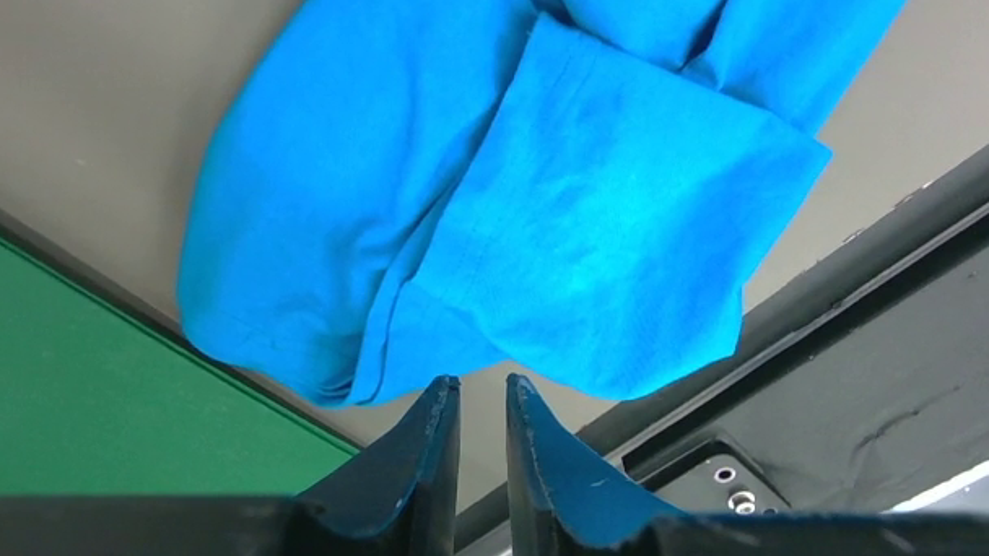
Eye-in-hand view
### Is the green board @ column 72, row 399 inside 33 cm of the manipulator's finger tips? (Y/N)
Y

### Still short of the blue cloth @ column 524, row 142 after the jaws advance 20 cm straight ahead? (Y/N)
N

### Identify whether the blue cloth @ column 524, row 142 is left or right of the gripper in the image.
right

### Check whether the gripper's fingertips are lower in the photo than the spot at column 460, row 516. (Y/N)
N

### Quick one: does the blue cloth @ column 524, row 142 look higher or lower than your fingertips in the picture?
higher

